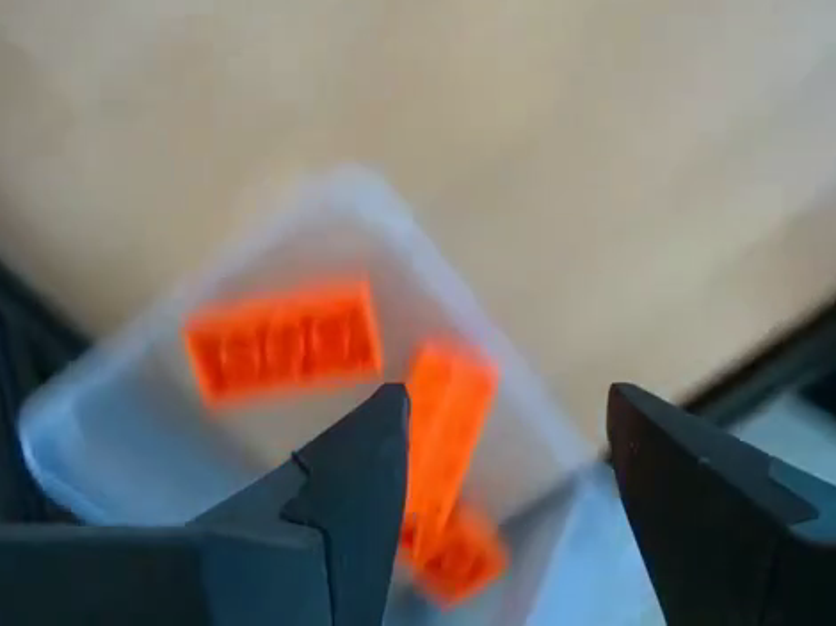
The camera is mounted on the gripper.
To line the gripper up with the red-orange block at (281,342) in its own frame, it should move 0.07 m to the left and 0.02 m down.
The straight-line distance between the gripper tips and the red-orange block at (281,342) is 0.11 m.
